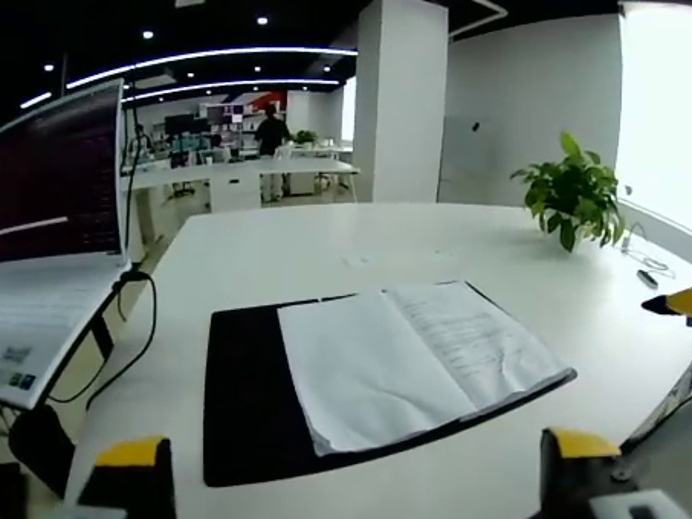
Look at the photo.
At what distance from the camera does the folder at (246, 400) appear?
Its depth is about 332 mm.
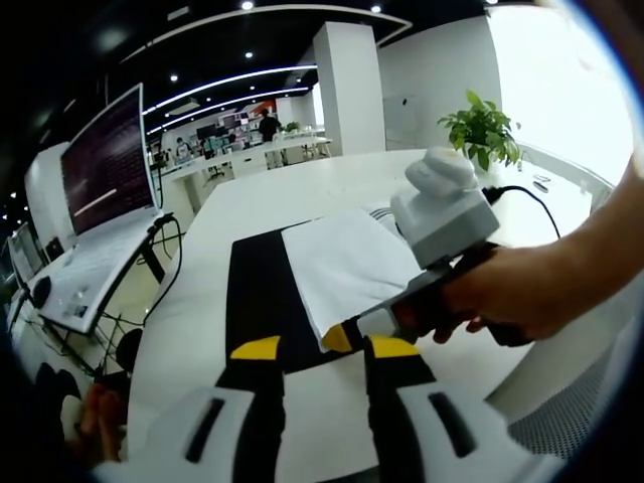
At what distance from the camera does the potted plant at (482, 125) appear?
Its depth is about 612 mm.
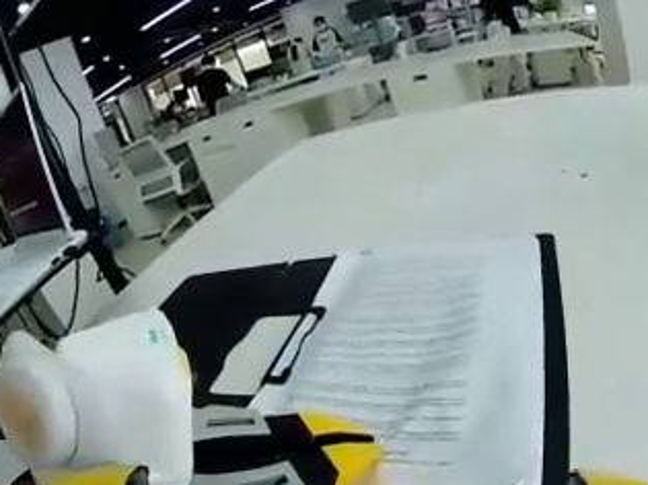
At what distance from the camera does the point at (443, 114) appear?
Its depth is about 1003 mm.
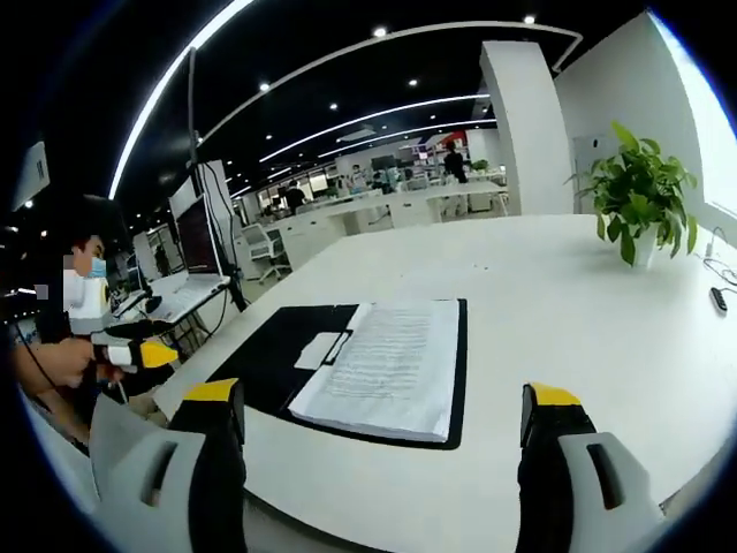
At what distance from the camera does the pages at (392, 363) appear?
Its depth is about 344 mm.
